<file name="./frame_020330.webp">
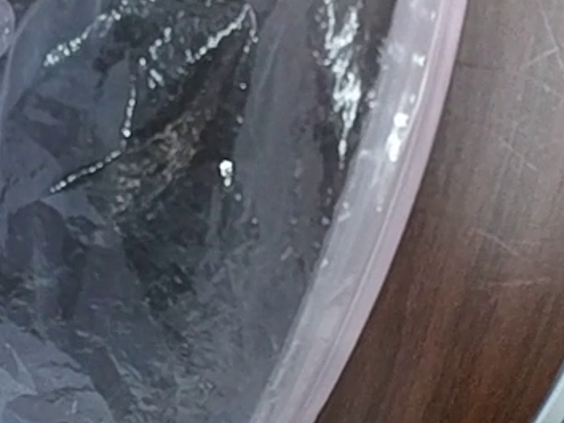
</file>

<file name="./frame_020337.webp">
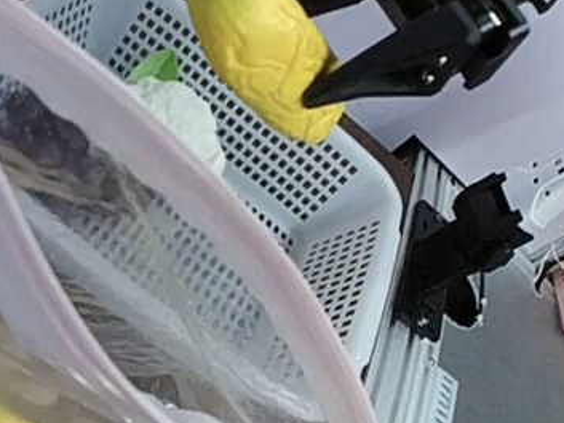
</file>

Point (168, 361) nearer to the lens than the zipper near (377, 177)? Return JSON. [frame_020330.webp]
{"result": false}
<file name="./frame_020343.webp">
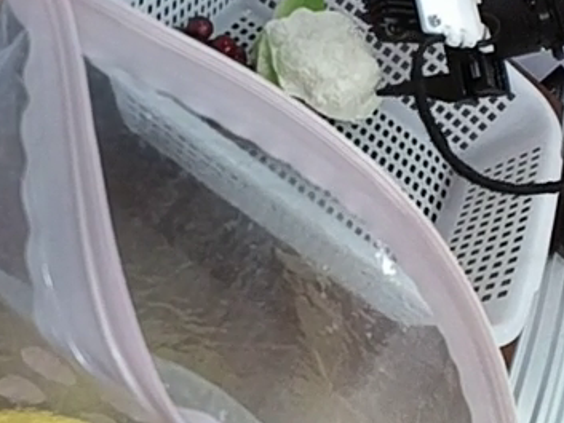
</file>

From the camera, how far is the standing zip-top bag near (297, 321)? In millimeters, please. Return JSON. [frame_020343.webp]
{"result_mm": 369}
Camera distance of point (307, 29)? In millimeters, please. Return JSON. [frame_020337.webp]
{"result_mm": 211}
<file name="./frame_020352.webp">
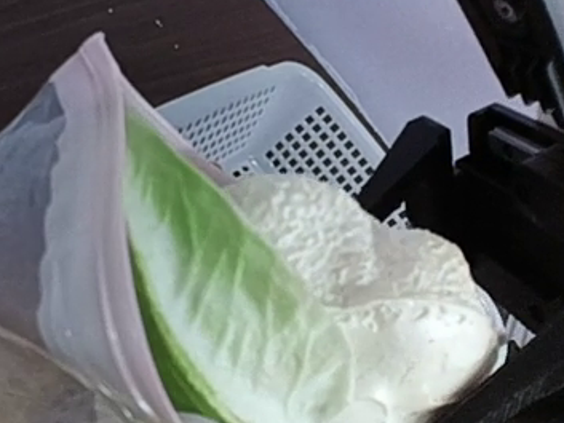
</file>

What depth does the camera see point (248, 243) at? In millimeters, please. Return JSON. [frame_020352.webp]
{"result_mm": 98}
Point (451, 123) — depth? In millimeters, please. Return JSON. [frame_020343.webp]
{"result_mm": 491}
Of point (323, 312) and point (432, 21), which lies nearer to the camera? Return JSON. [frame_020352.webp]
{"result": "point (323, 312)"}
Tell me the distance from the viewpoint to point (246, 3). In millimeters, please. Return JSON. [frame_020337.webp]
{"result_mm": 191}
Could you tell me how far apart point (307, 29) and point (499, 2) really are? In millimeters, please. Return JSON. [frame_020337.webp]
{"result_mm": 88}
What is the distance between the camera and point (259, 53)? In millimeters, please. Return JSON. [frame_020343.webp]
{"result_mm": 400}
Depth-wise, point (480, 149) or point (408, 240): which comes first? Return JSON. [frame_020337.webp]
{"result": "point (408, 240)"}
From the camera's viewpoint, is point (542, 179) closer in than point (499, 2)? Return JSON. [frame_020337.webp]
{"result": false}
